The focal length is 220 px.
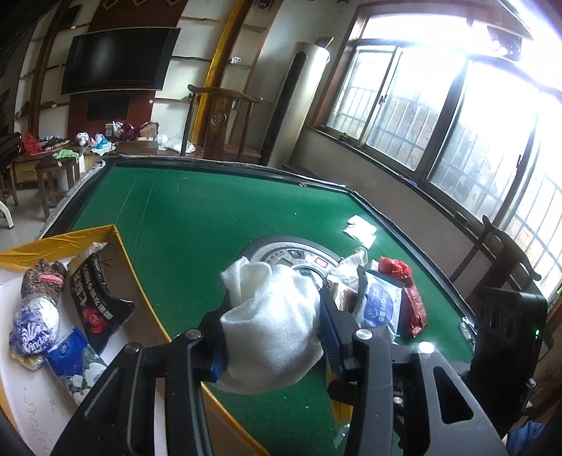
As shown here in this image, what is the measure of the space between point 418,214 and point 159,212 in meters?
1.35

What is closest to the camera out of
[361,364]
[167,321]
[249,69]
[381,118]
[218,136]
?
[361,364]

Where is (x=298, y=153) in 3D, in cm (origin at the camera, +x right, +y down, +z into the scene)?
(22.1, -92.6, 224.8)

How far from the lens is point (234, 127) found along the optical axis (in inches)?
79.74

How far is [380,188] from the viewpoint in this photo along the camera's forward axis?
1.42 m

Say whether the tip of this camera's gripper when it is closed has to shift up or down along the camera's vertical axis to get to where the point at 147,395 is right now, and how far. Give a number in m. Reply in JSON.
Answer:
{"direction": "down", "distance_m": 0.021}

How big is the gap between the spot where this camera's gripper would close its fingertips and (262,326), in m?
0.05

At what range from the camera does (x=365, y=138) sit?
1.62 meters

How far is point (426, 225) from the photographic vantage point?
42.96 inches

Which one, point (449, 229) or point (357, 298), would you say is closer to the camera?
point (357, 298)

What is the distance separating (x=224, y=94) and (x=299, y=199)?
943 millimetres

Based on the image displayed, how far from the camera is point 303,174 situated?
2019 millimetres

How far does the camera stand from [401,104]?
4.237 feet

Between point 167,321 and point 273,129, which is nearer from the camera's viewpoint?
point 167,321

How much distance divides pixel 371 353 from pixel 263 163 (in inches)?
87.85

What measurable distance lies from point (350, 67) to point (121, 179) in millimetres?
2335

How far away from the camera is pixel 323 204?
24.56 inches

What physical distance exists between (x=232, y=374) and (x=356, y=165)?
70.38 inches

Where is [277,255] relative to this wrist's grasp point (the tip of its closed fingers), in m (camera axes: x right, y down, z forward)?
(-0.001, -0.004, 0.233)

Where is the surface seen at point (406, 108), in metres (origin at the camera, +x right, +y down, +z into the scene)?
(1.013, -1.015, 1.258)

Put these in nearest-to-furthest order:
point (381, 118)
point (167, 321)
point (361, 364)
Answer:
point (361, 364) → point (167, 321) → point (381, 118)

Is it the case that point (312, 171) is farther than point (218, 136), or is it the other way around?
point (312, 171)

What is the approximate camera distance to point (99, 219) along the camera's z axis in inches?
10.97

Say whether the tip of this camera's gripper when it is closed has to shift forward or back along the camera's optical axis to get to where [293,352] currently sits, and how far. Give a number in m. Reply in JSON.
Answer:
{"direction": "back", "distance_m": 0.048}

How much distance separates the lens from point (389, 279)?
296 millimetres

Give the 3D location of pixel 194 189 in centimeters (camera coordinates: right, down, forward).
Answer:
(-19.1, -10.8, 45.7)

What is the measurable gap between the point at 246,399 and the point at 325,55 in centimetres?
236.6
